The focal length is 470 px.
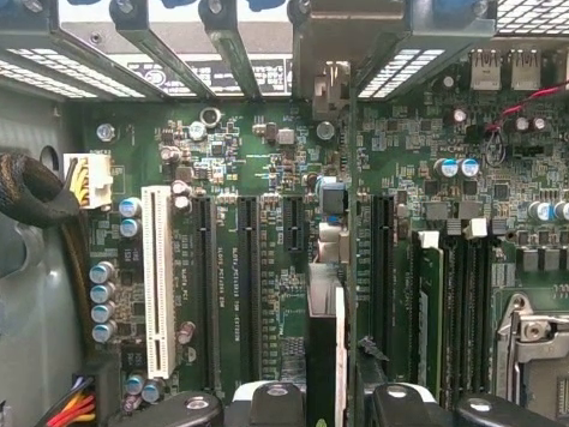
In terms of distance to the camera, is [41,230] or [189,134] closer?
[41,230]

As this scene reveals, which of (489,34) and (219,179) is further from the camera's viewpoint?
(219,179)

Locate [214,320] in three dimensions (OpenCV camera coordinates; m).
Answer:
(-0.033, 0.050, 0.224)

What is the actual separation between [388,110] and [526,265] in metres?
0.099

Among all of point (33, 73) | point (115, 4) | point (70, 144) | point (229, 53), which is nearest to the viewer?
point (115, 4)

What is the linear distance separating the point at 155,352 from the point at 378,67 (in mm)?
155

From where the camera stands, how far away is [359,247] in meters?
0.220

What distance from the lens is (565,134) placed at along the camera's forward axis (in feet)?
0.704

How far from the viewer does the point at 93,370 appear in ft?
0.685

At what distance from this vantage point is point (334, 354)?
0.121 meters

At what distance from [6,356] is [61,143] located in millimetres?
90

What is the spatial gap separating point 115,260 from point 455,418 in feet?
0.561

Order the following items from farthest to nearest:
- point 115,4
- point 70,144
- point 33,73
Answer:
point 70,144 > point 33,73 > point 115,4

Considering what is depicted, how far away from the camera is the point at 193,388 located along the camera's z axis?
0.228 m

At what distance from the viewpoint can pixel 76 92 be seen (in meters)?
0.194

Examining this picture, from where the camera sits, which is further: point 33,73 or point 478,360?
point 478,360

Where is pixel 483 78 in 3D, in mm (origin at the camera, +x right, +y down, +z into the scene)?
(86, -59, 199)

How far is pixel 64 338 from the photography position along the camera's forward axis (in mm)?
213

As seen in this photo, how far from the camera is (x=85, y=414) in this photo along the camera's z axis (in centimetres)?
20.0

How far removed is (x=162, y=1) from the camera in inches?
4.02

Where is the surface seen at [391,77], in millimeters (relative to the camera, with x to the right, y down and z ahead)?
(37, -47, 160)

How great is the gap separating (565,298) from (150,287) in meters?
0.196

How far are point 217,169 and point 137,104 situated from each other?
47 millimetres
